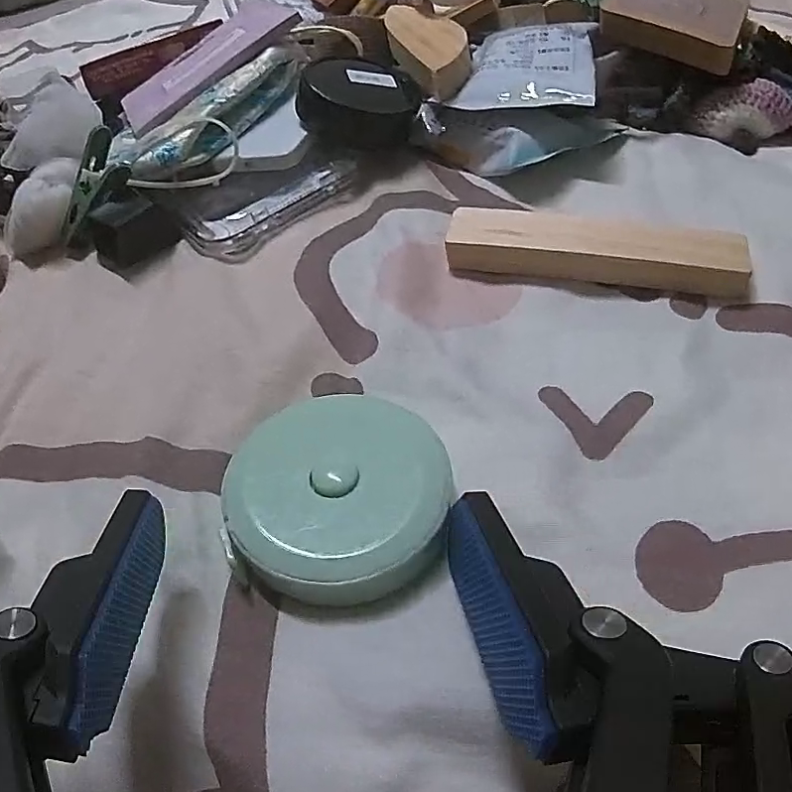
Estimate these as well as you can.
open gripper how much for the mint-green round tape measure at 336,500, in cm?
approximately 4.8 centimeters
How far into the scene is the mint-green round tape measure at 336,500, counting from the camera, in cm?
approximately 11.9 centimeters
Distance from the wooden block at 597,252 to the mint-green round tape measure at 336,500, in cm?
approximately 10.7 centimeters
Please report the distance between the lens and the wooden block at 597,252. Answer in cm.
approximately 16.3 centimeters
